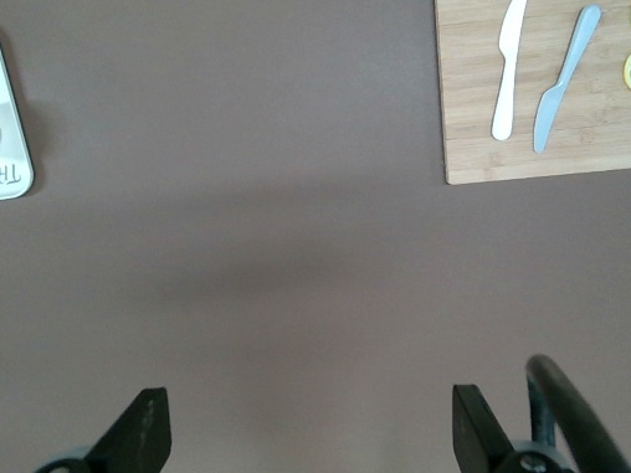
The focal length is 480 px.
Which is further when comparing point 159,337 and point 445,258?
point 159,337

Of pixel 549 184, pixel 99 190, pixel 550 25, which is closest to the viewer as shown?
pixel 550 25

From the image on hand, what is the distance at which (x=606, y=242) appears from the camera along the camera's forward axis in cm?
58.7

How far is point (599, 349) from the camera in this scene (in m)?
0.619

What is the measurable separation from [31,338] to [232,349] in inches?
11.16

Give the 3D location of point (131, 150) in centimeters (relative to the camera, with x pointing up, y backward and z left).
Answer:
(10.9, -61.7, 23.3)

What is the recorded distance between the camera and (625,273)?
1.946ft

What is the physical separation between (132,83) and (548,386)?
0.605m

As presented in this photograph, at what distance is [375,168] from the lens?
0.593 metres

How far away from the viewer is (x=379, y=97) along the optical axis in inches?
22.56

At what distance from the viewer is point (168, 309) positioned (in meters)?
0.662

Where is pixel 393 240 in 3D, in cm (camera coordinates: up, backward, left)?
(-0.4, -61.2, -10.0)

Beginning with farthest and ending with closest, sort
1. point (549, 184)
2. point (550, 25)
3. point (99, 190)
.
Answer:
point (99, 190) → point (549, 184) → point (550, 25)

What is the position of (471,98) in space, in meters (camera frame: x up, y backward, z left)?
(0.163, -0.553, -0.185)

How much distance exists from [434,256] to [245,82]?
1.052ft

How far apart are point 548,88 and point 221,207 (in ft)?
1.392

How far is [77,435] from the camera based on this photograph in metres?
0.722

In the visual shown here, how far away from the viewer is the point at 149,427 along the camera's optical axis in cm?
13.9

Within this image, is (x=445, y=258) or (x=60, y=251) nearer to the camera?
(x=445, y=258)

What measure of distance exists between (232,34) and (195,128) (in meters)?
0.123

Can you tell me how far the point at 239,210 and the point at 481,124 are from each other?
12.52 inches

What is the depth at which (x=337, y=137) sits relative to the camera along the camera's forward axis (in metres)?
0.589

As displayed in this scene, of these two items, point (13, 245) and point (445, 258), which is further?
point (13, 245)
